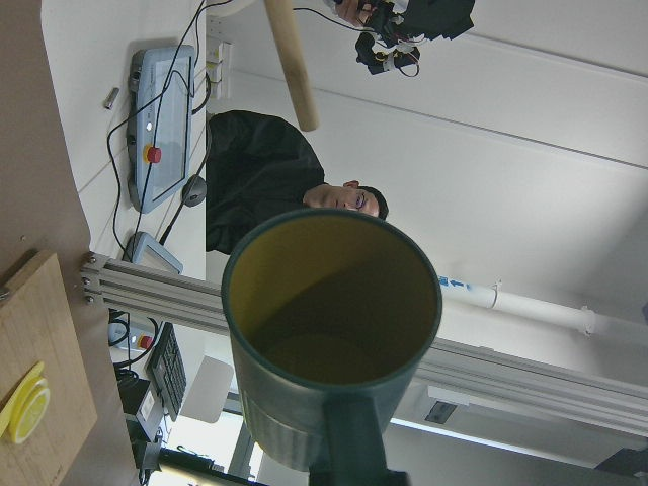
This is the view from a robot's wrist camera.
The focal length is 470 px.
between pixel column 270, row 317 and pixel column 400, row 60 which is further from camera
Pixel column 400, row 60.

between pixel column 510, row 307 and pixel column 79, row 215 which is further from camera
Pixel column 510, row 307.

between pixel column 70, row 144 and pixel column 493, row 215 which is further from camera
Pixel column 493, row 215.

